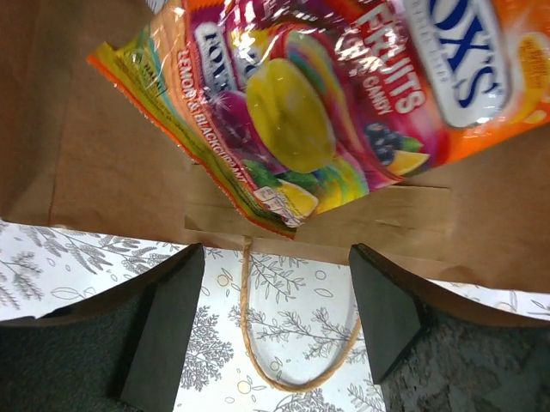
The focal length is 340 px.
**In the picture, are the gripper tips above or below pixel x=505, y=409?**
Above

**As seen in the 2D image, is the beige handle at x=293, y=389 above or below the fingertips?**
Below

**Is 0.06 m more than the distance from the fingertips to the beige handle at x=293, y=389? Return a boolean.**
False

